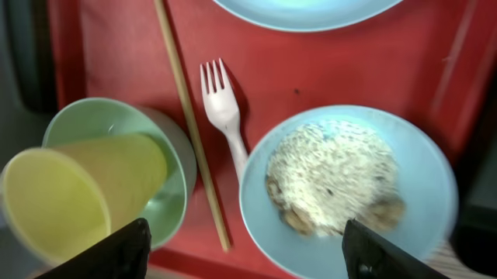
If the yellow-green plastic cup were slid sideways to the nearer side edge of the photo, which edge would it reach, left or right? left
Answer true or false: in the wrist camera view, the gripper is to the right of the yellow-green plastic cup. true
